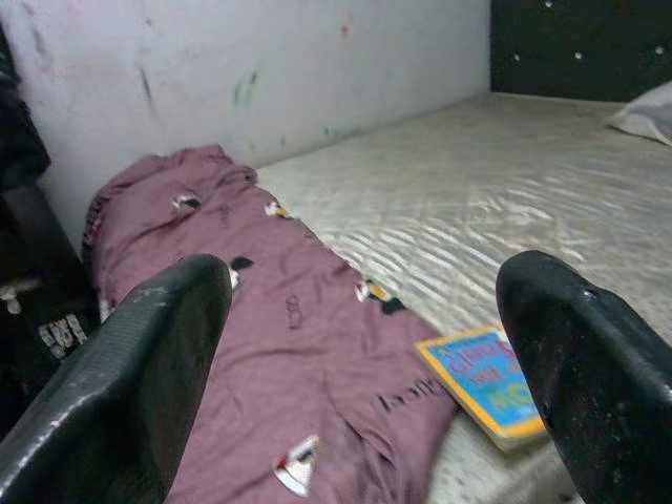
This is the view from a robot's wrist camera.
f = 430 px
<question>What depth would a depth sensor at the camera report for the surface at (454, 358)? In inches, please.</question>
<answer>approximately 22 inches</answer>
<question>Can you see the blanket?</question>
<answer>yes</answer>
